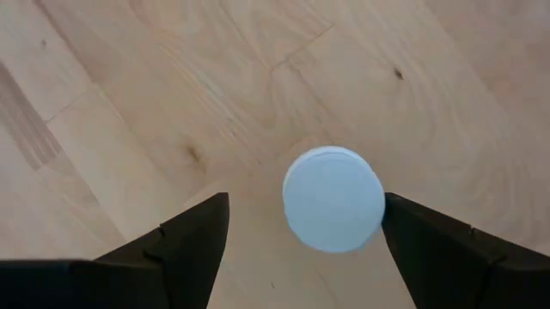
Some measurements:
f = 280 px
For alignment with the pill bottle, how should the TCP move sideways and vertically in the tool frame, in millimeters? I'd say 10 millimeters to the right and 7 millimeters up.
